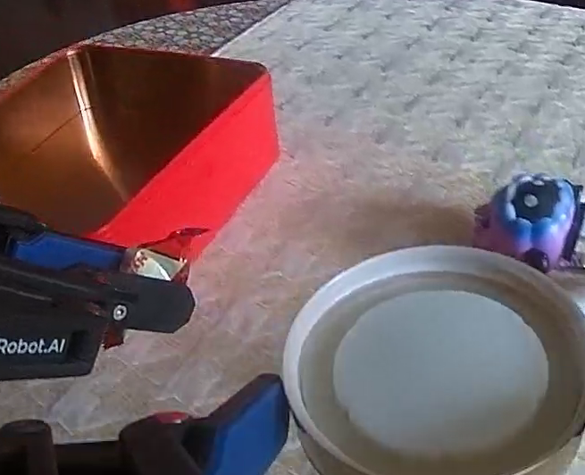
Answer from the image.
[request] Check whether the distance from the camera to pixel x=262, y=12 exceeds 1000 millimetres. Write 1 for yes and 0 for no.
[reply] 0
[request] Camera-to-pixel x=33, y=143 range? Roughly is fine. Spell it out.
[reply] Four hundred seventy millimetres.
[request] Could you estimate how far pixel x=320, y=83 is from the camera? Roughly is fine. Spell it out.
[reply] Five hundred twelve millimetres.
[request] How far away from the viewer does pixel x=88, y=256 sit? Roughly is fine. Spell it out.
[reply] Two hundred thirty-four millimetres.
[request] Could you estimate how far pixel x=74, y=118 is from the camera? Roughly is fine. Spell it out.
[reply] Four hundred ninety-six millimetres.
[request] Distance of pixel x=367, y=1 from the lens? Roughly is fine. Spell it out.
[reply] Six hundred thirty-two millimetres.
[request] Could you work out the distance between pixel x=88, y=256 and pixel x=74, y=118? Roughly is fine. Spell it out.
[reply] Two hundred ninety-six millimetres.
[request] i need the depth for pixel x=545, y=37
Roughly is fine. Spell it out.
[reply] Five hundred forty-four millimetres.
